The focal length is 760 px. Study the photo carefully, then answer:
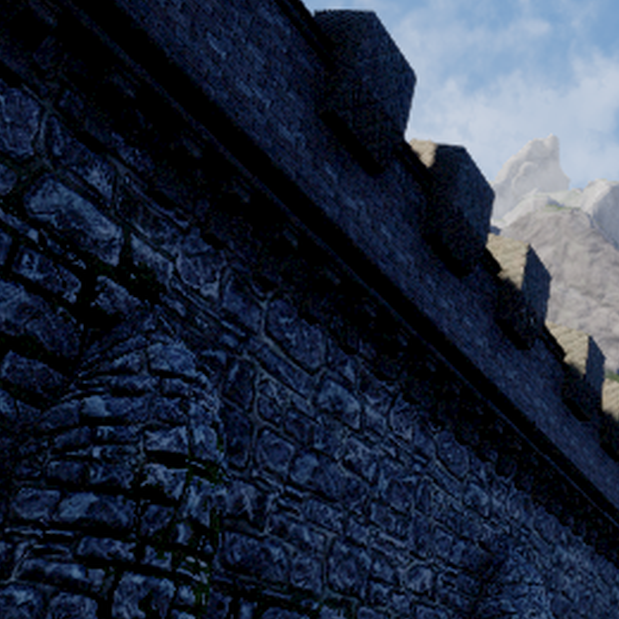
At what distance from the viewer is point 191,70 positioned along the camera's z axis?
9837 mm

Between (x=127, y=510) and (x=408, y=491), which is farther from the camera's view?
(x=408, y=491)

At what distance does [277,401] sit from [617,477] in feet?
46.9

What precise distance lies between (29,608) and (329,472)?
5.59 metres

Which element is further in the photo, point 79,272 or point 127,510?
point 79,272

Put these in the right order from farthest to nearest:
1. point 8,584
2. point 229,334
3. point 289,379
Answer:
point 289,379
point 229,334
point 8,584

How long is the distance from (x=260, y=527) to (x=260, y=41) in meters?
6.38

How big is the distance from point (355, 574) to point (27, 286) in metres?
6.63

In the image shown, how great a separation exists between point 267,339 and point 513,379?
7.09 m

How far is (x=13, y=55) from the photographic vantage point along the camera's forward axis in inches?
333

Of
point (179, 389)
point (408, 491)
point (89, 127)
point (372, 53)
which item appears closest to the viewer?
point (179, 389)

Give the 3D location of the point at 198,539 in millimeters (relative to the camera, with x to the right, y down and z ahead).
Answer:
(-1116, 2348, 7639)

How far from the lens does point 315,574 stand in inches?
433

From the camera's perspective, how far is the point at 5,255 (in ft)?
26.9

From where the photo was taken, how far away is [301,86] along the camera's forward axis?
37.5 feet

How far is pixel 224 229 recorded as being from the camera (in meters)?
10.4

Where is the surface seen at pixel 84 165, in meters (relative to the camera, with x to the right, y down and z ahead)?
(-2.37, -1.45, 9.08)

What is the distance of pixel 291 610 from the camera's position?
1050 cm

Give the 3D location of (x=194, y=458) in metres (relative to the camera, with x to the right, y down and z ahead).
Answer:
(-1.17, 1.57, 7.92)

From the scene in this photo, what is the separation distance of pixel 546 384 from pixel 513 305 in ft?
9.86

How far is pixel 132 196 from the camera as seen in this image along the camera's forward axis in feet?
31.2

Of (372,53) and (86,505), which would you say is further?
(372,53)

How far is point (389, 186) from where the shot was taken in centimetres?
1292
